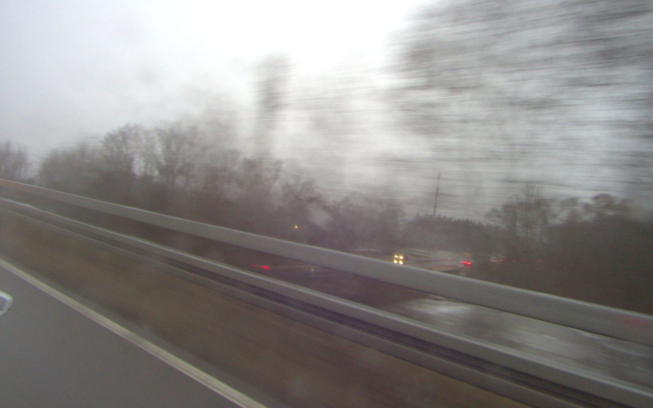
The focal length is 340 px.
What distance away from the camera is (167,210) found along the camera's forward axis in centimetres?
1100

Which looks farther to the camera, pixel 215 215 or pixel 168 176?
pixel 168 176

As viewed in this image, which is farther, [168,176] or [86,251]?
[168,176]

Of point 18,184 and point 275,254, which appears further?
point 18,184

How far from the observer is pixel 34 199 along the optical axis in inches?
307

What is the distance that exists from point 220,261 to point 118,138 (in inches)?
383

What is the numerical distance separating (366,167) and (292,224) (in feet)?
6.85

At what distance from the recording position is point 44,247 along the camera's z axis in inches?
284

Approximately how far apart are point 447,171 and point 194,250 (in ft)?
21.3

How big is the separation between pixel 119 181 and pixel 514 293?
506 inches

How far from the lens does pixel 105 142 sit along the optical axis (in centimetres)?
1398

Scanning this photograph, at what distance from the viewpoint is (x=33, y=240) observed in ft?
24.8

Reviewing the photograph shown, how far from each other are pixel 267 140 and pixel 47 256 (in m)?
8.31

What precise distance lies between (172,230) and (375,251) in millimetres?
3688

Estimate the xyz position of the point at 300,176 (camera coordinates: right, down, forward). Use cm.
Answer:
(-66, -84, 798)

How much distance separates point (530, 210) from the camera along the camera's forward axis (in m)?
6.24

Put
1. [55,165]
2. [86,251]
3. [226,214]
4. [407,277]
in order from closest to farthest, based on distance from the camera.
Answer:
[407,277] → [86,251] → [226,214] → [55,165]

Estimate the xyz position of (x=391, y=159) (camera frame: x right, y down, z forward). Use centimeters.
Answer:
(145, -119, 769)

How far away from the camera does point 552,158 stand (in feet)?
21.1

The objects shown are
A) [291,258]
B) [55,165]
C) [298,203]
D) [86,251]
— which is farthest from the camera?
[55,165]

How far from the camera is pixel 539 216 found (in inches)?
250

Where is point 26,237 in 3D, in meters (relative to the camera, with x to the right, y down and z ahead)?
(-7.02, 0.54, 7.81)

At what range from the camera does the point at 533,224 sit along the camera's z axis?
5.38 meters
